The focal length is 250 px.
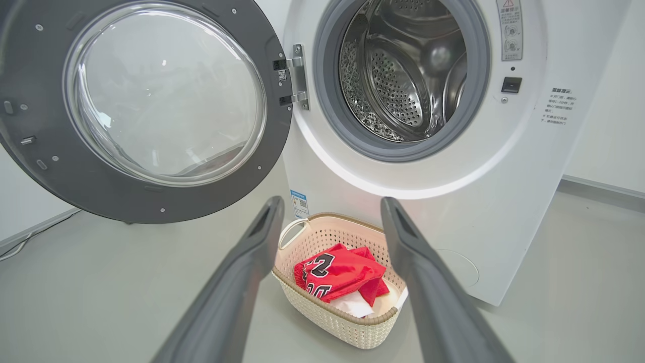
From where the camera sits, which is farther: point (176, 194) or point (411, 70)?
point (411, 70)

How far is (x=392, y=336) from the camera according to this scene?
512 millimetres

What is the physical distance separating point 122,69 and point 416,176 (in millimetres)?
518

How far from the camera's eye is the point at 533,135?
342mm

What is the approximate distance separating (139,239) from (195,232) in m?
0.192

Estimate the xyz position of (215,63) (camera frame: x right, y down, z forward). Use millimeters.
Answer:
(-182, -234, 413)

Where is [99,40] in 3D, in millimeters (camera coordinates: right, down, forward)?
(-302, -219, 315)

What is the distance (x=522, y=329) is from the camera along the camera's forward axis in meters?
0.493

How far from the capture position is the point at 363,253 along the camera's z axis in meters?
0.576

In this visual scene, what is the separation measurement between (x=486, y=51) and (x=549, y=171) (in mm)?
197

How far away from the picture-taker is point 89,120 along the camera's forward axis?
334 millimetres

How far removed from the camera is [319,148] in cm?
60.0

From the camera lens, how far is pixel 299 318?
0.564 meters

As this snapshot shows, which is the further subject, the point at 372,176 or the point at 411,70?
the point at 411,70

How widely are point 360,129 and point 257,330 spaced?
0.511m

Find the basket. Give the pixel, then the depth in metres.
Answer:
(332, 312), 0.433 metres

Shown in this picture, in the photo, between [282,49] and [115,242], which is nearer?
[282,49]

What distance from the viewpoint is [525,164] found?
1.193 ft
